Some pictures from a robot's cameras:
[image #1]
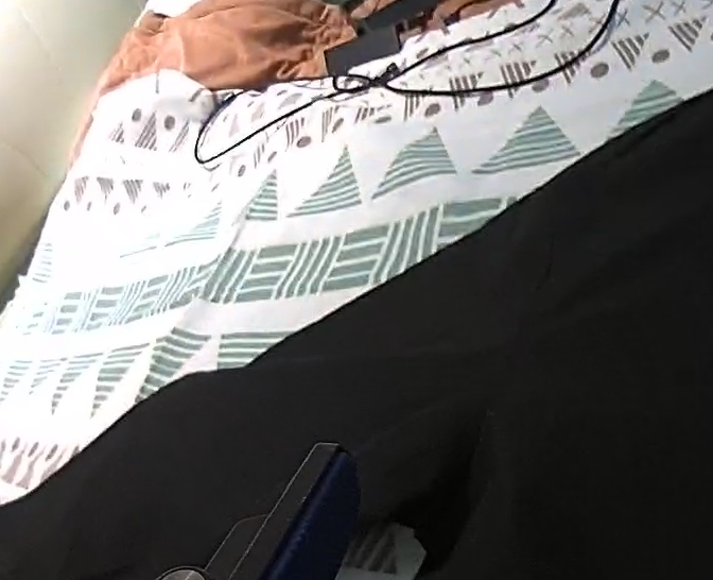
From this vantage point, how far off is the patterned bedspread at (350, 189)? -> 480 mm
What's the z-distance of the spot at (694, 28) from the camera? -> 392 mm
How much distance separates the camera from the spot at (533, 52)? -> 483 mm
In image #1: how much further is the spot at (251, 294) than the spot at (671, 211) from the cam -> 202 mm
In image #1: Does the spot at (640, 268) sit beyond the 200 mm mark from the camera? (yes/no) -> yes
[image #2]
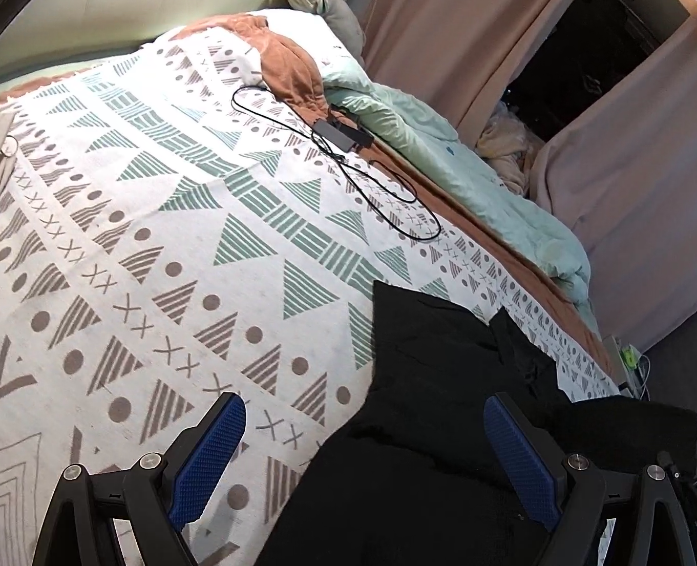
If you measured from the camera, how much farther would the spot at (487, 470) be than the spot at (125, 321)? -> 61 mm
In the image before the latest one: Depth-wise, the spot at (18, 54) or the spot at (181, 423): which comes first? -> the spot at (181, 423)
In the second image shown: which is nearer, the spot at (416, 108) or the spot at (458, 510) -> the spot at (458, 510)
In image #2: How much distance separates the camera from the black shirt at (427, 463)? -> 231 mm
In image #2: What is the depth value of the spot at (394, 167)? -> 685 mm
